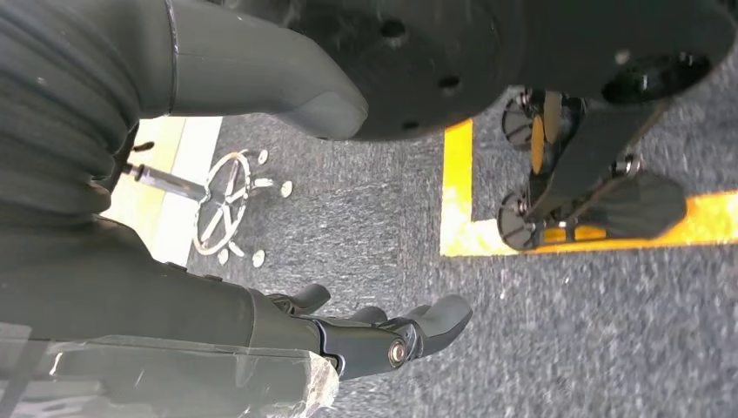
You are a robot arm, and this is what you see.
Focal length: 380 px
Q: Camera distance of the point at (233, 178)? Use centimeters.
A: Around 112.5 centimeters.
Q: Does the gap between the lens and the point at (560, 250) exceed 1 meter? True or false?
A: false
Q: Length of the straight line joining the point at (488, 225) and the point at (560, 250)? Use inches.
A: 4.5 inches
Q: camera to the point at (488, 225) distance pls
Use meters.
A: 0.602 meters or so.
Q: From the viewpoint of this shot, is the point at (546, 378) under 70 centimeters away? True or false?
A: true
